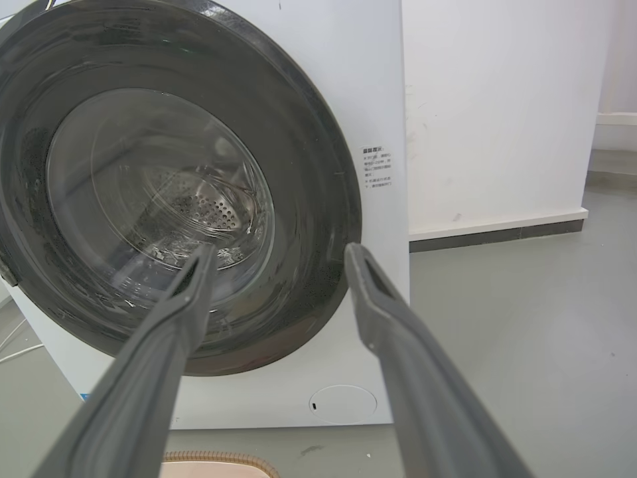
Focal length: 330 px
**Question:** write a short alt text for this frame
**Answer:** A gripper's two grey fingers in front of a white front-loading washing machine with a dark round door.

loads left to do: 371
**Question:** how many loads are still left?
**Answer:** 371 loads

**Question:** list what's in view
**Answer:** A white front-load washer, two grey gripper fingers, a grey floor, a white wall with a dark strip at its base, and part of a pale item with a brown braided rim.

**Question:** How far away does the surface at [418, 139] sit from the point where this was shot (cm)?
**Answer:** 85.3 centimeters

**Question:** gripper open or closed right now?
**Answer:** open

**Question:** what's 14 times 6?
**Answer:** 84

